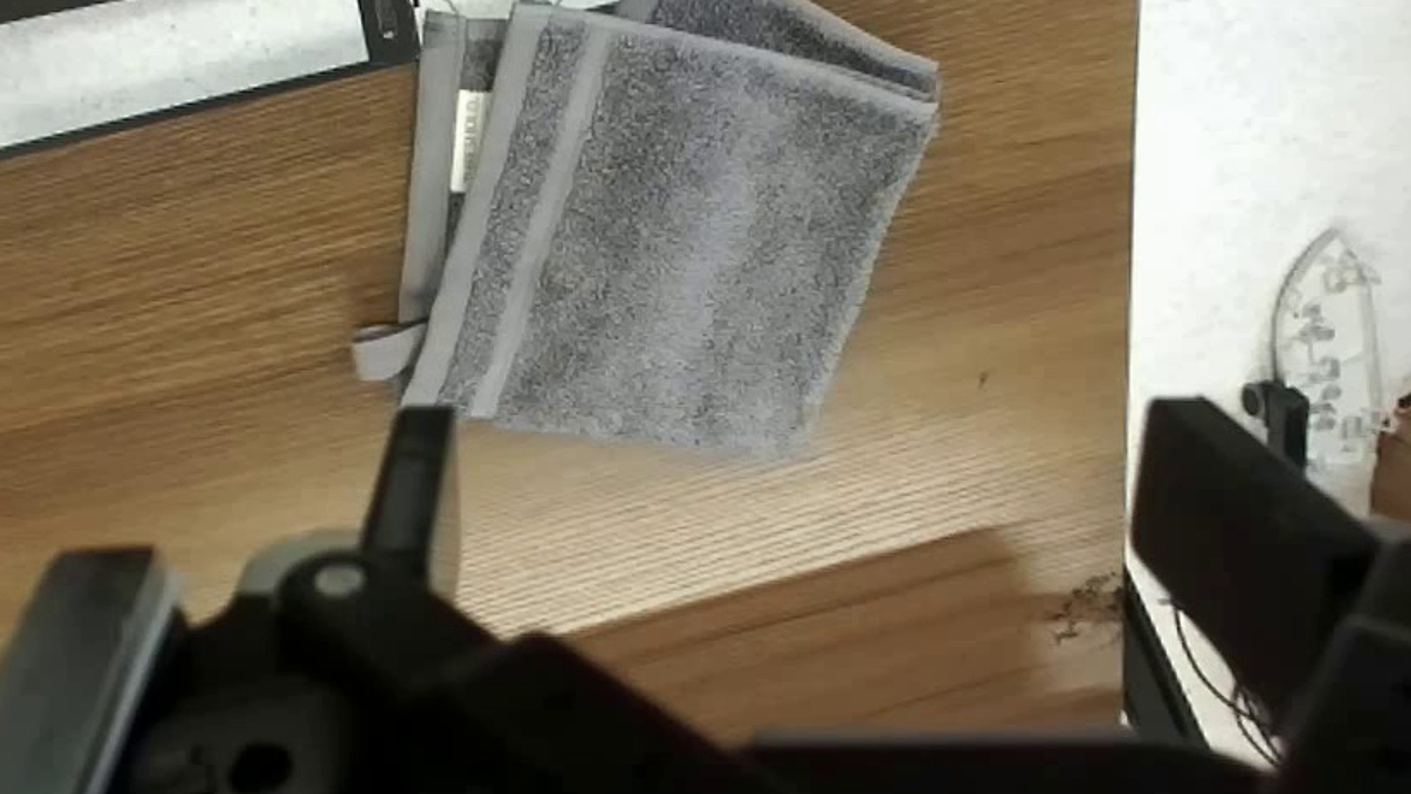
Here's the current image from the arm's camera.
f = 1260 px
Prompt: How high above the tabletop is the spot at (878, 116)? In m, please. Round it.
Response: 0.03 metres.

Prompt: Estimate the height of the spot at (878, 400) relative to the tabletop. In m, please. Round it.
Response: 0.00 metres.

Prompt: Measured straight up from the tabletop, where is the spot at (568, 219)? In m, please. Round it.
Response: 0.03 metres.

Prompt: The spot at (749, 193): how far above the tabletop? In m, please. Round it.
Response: 0.03 metres.

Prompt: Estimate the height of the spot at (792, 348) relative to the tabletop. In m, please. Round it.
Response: 0.04 metres.

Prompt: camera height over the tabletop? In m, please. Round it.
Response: 0.44 metres.

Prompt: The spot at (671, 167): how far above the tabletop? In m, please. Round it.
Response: 0.03 metres.

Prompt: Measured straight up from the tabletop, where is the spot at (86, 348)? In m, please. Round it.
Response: 0.00 metres.

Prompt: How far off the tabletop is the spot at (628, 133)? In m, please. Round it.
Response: 0.03 metres.

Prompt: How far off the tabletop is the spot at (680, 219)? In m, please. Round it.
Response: 0.03 metres.

